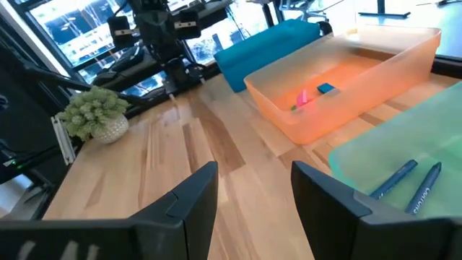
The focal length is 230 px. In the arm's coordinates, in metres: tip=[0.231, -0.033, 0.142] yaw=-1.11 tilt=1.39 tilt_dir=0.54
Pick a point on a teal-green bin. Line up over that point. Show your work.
Teal-green bin: pixel (419, 136)
Going straight down, the gripper lands: below the picture
Error right in the picture: about 0.150 m
Error up in the picture: about 0.127 m
Picture right, in the arm's axes = (cos(yaw), sin(yaw)) = (cos(-1.11), sin(-1.11)) = (0.445, -0.896)
Picture up, in the arm's axes = (-sin(yaw), cos(yaw)) = (0.896, 0.445)
Move = error right * picture right + error up * picture up = 0.150 * (0.445, -0.896) + 0.127 * (0.896, 0.445) = (0.181, -0.078) m
Target = tip + move = (0.231, -0.033) + (0.181, -0.078) = (0.412, -0.111) m
Distance to move = sqrt(0.181^2 + (-0.078)^2) = 0.197 m
Lined up before moving (within 0.02 m)? 0.197 >= 0.02, so no
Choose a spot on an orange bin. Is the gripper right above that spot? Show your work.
Orange bin: pixel (395, 68)
Going straight down, the gripper lands: below the picture
Error right in the picture: about 0.186 m
Error up in the picture: about 0.235 m
Picture right, in the arm's axes = (cos(yaw), sin(yaw)) = (cos(-1.11), sin(-1.11)) = (0.445, -0.896)
Picture up, in the arm's axes = (-sin(yaw), cos(yaw)) = (0.896, 0.445)
Move = error right * picture right + error up * picture up = 0.186 * (0.445, -0.896) + 0.235 * (0.896, 0.445) = (0.293, -0.062) m
Target = tip + move = (0.231, -0.033) + (0.293, -0.062) = (0.524, -0.095) m
Distance to move = sqrt(0.293^2 + (-0.062)^2) = 0.299 m
Lined up (within 0.02 m)? 0.299 >= 0.02, so no
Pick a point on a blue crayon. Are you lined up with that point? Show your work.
Blue crayon: pixel (401, 172)
Going straight down, the gripper lands: below the picture
Error right in the picture: about 0.118 m
Error up in the picture: about 0.102 m
Picture right, in the arm's axes = (cos(yaw), sin(yaw)) = (cos(-1.11), sin(-1.11)) = (0.445, -0.896)
Picture up, in the arm's axes = (-sin(yaw), cos(yaw)) = (0.896, 0.445)
Move = error right * picture right + error up * picture up = 0.118 * (0.445, -0.896) + 0.102 * (0.896, 0.445) = (0.144, -0.060) m
Target = tip + move = (0.231, -0.033) + (0.144, -0.060) = (0.375, -0.093) m
Distance to move = sqrt(0.144^2 + (-0.060)^2) = 0.156 m
Lined up (within 0.02 m)? 0.156 >= 0.02, so no
